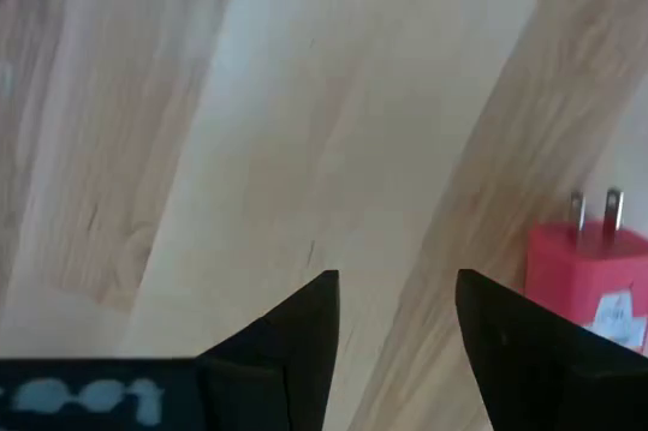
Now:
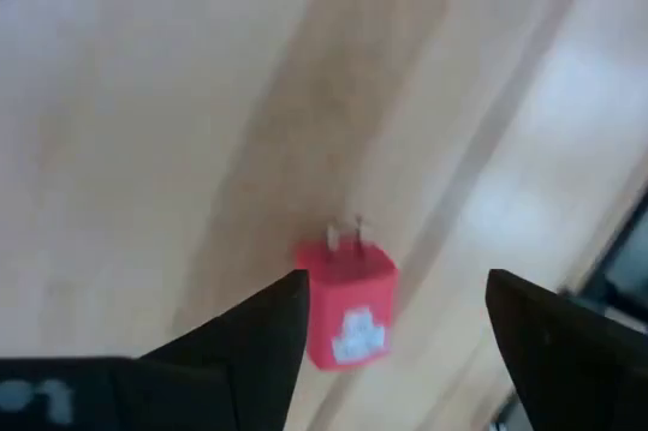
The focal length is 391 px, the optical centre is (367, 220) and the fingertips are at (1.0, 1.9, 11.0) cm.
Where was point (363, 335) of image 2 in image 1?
[620, 321]
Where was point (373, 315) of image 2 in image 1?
[632, 294]
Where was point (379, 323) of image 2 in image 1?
[640, 305]
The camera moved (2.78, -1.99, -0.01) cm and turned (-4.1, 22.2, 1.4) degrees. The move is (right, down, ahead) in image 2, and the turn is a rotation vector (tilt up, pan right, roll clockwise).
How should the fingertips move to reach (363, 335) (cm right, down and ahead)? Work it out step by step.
Same point in image 1: (620, 321)
Lens distortion: small
With the camera's turn undone = (620, 321) rotated by (4.1, -22.2, -1.4) degrees = (441, 275)
Disparity in x = 441 - 363 = 78 px
Pixels from centre = 441 - 367 = 74 px
Depth = (focal length * move right - pixels from centre * move ahead) / disparity = (391 * 2.78 - 74 * (-0.01)) / 78 = (1086.98 - (-0.74)) / 78 = 1087.72 / 78 = 13.9 cm
Right of the camera = (x - centre x) * depth / focal length = (363 - 367) * 13.9 / 391 = -0.1 cm
Down from the camera = (y - centre y) * depth / focal length = (335 - 220) * 13.9 / 391 = 4.1 cm
From the fingertips = (right, down, depth) - fingertips = (-0.1, 4.1, 13.9) - (1.0, 1.9, 11.0) = (-1.1, 2.2, 2.9) cm
Would the fingertips close on that exact spot? no
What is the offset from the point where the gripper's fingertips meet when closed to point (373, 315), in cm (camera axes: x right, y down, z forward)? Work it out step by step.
Same point in image 1: (632, 294)
Lens distortion: small
With the camera's turn undone = (632, 294) rotated by (4.1, -22.2, -1.4) degrees = (449, 252)
Disparity in x = 449 - 373 = 76 px
Pixels from centre = 449 - 367 = 82 px
Depth = (focal length * move right - pixels from centre * move ahead) / disparity = (391 * 2.78 - 82 * (-0.01)) / 76 = (1086.98 - (-0.82)) / 76 = 1087.8 / 76 = 14.3 cm
Right of the camera = (x - centre x) * depth / focal length = (373 - 367) * 14.3 / 391 = 0.2 cm
Down from the camera = (y - centre y) * depth / focal length = (315 - 220) * 14.3 / 391 = 3.5 cm
From the fingertips = (right, down, depth) - fingertips = (0.2, 3.5, 14.3) - (1.0, 1.9, 11.0) = (-0.8, 1.6, 3.3) cm
Would the fingertips close on that exact spot? no
